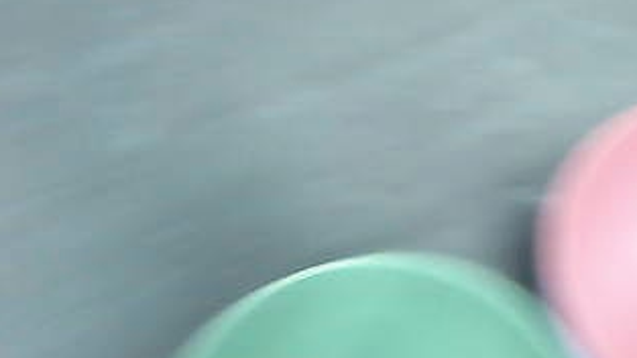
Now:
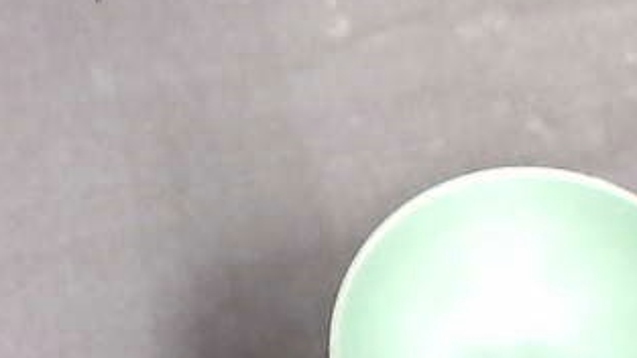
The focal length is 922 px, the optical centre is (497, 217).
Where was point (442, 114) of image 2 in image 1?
[268, 205]
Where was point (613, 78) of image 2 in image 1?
[441, 128]
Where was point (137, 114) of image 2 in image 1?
out of view
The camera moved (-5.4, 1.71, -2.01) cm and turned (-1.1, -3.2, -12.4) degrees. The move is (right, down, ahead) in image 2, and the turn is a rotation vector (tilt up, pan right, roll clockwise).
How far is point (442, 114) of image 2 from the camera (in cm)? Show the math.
Match in image 1: (268, 205)
Lens distortion: small
Without the rotation = (268, 205) rotated by (1.1, 3.2, 12.4) degrees = (331, 145)
Disparity in x = 331 − 442 = -111 px
Pixels from centre = 331 − 497 = -166 px
Depth = (focal length × move right − pixels from centre × move ahead) ÷ disparity = (922 × (-5.4) − (-166) × (-2.01)) ÷ (-111) = (-4978.8 − 333.66) ÷ (-111) = -5312.46 ÷ (-111) = 47.9 cm
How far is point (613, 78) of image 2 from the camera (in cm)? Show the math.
Match in image 1: (441, 128)
Lens distortion: small
Without the rotation = (441, 128) rotated by (1.1, 3.2, 12.4) degrees = (514, 106)
Disparity in x = 514 − 613 = -99 px
Pixels from centre = 514 − 497 = 17 px
Depth = (focal length × move right − pixels from centre × move ahead) ÷ disparity = (922 × (-5.4) − 17 × (-2.01)) ÷ (-99) = (-4978.8 − (-34.17)) ÷ (-99) = -4944.63 ÷ (-99) = 49.9 cm
